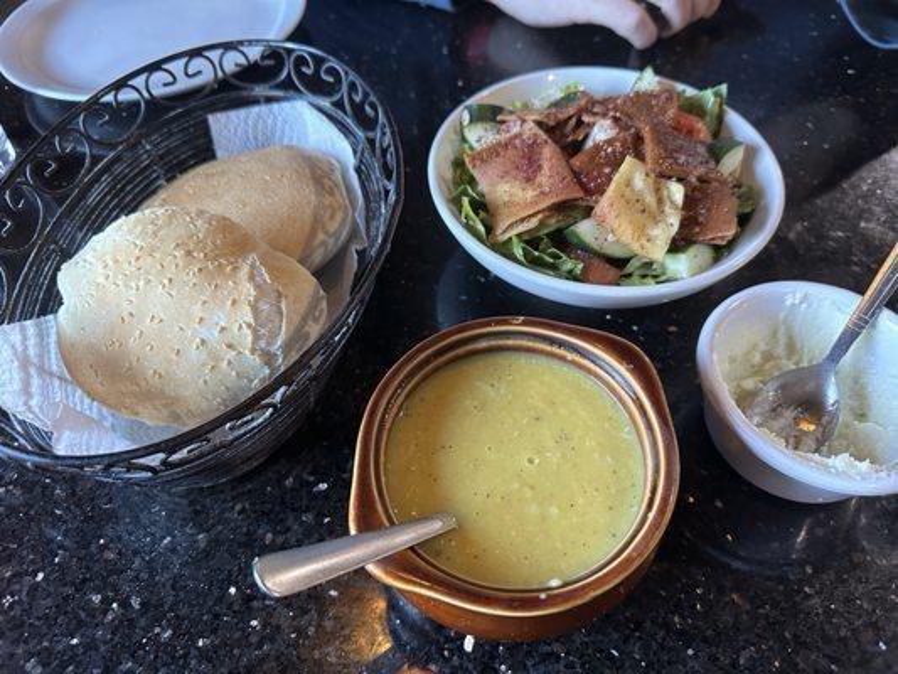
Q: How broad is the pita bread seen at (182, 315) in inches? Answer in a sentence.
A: The estimated width of the pita bread seen at (182, 315) is 4.3 in.
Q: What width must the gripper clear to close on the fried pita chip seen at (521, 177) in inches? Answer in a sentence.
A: Width-wise, the fried pita chip seen at (521, 177) comes in at 1.7 in.
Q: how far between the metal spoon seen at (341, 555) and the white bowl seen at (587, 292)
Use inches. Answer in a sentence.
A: In the real scene, the metal spoon seen at (341, 555) and the white bowl seen at (587, 292) are separated by 6.6 in, point to point.
